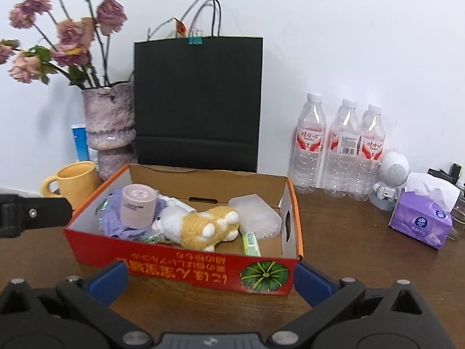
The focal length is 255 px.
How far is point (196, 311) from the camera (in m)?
0.298
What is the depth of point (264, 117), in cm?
55.5
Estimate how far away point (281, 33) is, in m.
0.445
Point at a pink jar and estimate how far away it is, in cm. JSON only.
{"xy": [138, 207], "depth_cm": 36.7}
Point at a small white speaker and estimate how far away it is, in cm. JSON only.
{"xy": [390, 178], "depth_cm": 47.5}
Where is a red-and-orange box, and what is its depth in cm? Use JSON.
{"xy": [197, 272], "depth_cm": 31.4}
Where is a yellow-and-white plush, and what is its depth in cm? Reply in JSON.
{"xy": [208, 227], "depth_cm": 35.6}
